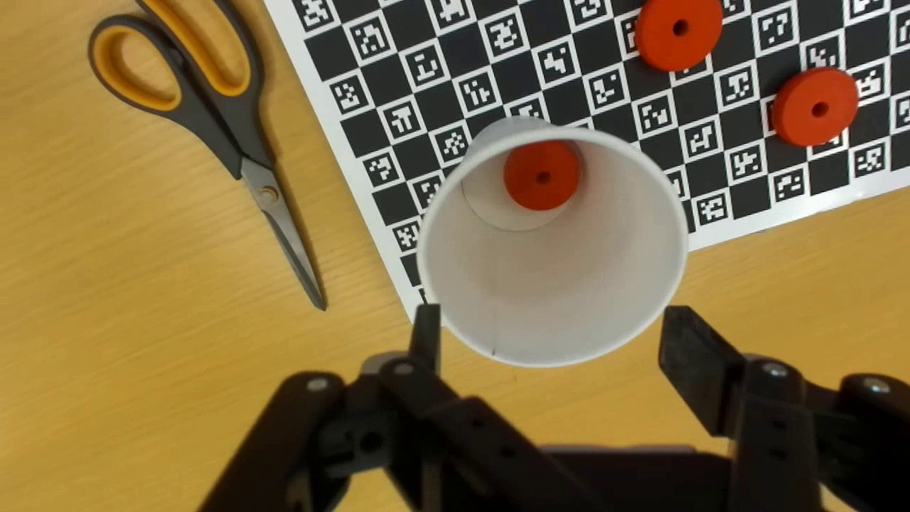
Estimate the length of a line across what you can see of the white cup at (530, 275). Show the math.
Real size ≈ 9.1 cm
Edges: (476, 351), (628, 142)
Size in the image = sqrt((628 - 476)^2 + (351 - 142)^2) = 258 px
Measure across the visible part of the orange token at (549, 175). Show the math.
Real size ≈ 3.7 cm
Edges: (503, 175), (579, 175)
Size in the image = 579 - 503 = 76 px
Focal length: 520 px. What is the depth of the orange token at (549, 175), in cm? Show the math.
Distance = focal length * real size / size in the image = 520 * 3.7 / 76 = 25.3 cm
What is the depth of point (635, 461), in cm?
9.3
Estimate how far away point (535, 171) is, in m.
0.26
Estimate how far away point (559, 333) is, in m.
0.20
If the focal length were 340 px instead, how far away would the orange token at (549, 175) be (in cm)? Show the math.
Distance = focal length * real size / size in the image = 340 * 3.7 / 76 = 16.6 cm
